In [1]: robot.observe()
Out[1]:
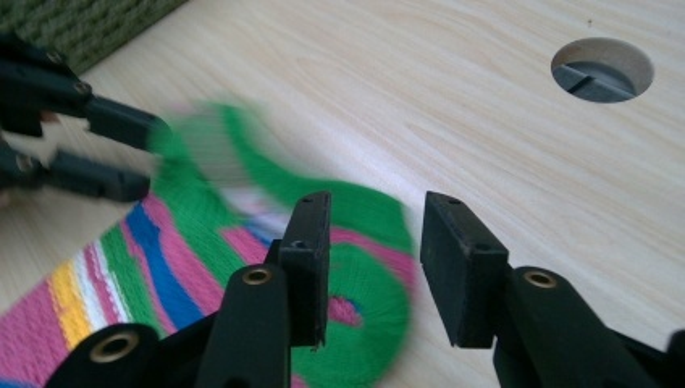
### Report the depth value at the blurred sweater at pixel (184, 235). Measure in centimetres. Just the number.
19.1

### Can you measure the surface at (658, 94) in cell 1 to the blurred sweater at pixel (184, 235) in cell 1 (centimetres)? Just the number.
25.0

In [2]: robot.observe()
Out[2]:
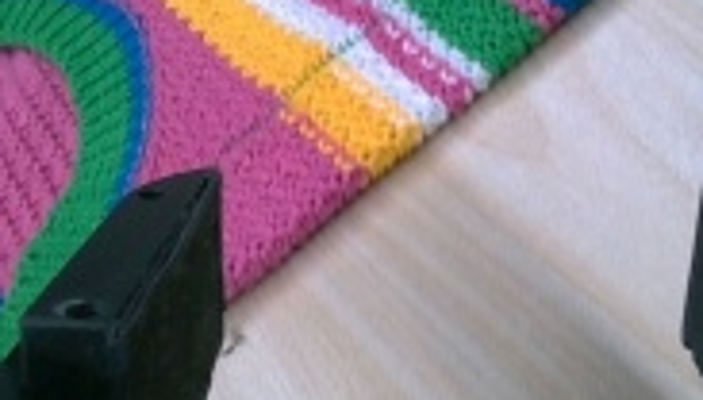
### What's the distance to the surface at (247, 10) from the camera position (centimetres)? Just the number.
19.3

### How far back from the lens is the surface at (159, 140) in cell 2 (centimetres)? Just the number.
18.3

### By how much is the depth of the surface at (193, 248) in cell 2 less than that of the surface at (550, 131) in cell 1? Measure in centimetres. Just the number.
8.7

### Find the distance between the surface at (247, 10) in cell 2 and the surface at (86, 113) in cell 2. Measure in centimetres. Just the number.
4.6

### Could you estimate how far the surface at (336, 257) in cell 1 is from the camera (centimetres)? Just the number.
17.2

